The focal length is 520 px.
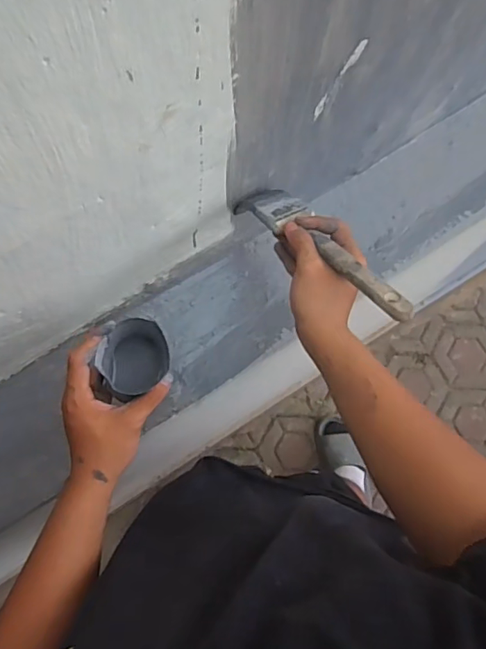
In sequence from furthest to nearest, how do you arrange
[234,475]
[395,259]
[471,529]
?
1. [395,259]
2. [234,475]
3. [471,529]

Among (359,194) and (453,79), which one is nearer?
(453,79)

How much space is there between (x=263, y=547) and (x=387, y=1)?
1.522 ft

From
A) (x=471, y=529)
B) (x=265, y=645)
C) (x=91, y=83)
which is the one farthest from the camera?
(x=471, y=529)

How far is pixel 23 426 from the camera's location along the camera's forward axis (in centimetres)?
68.4

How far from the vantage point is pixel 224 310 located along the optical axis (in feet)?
2.389

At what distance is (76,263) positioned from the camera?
52.0 centimetres

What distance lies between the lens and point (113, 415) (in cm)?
49.3

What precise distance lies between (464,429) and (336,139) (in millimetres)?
1132

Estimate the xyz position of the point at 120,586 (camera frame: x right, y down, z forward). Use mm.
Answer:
(-95, 202, 401)

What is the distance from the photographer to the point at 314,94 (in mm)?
498

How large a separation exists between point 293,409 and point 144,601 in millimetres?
1144

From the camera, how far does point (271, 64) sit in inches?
16.61

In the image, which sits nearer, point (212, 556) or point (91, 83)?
point (91, 83)

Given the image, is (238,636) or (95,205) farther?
(95,205)

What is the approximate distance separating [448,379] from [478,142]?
0.891 m

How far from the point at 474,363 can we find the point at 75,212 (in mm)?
1381

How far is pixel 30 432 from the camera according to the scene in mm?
685

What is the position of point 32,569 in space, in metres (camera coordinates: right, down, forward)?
(-0.183, 0.213, 0.450)

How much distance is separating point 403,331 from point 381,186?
2.817 feet

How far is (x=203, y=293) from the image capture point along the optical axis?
2.363 feet

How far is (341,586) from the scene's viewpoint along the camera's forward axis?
1.027 ft

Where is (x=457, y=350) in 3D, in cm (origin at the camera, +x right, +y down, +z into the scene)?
(63.5, 7.7, 153.6)
